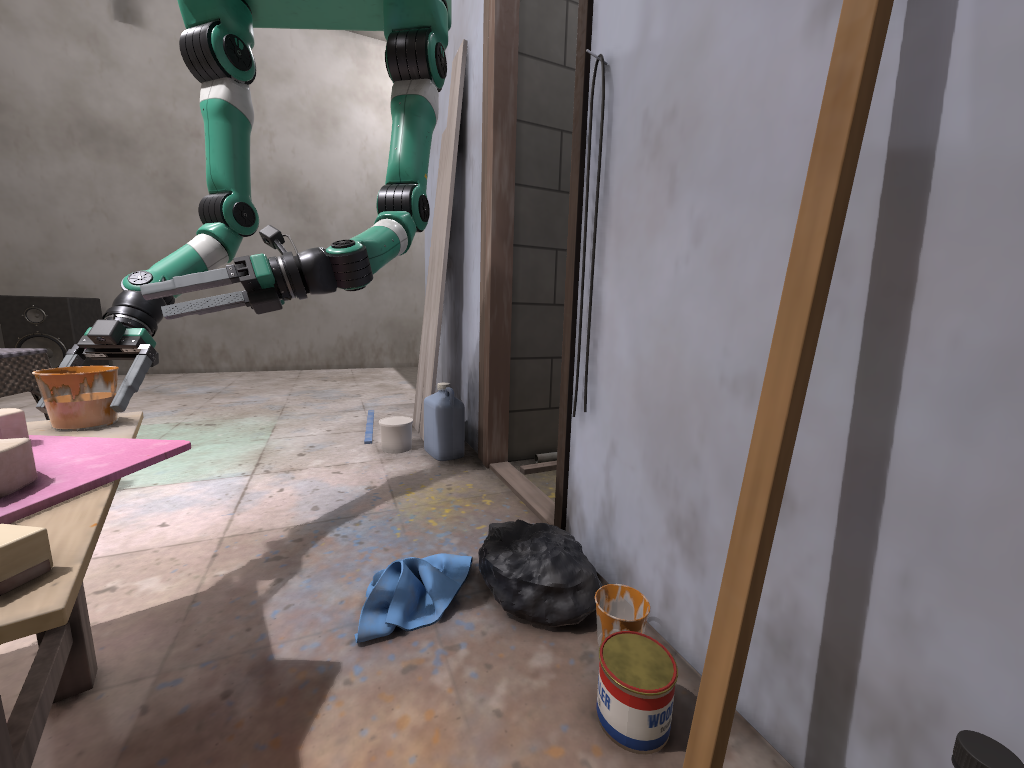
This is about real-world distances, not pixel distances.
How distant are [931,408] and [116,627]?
1.16 m

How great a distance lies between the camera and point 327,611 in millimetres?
741

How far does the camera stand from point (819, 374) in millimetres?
454

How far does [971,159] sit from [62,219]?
433.3 cm

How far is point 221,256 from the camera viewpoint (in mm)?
838

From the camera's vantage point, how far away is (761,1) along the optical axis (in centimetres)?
49.5

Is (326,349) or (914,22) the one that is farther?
(326,349)

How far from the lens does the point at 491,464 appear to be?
4.676 feet

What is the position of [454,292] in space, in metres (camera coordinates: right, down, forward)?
(-0.248, -0.395, 1.775)

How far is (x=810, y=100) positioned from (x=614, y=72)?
41.7 centimetres

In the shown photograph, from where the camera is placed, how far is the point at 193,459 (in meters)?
1.45

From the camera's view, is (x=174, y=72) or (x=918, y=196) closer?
(x=918, y=196)

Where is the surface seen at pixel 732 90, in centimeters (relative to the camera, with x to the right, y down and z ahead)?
(28.7, -38.2, 53.5)

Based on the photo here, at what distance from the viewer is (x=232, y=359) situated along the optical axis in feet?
10.91

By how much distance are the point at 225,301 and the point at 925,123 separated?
82.4 cm

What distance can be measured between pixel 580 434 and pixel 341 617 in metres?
0.57

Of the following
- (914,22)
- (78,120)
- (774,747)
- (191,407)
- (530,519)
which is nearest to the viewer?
(914,22)

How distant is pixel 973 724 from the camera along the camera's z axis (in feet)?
1.16

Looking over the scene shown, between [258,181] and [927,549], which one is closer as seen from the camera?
[927,549]

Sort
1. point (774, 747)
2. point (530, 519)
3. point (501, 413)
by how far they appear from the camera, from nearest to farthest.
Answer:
point (774, 747) → point (530, 519) → point (501, 413)

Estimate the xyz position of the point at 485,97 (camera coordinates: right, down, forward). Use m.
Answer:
(-0.084, -0.910, 1.306)

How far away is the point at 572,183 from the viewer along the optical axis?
0.87 meters

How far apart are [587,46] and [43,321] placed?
357.5 cm
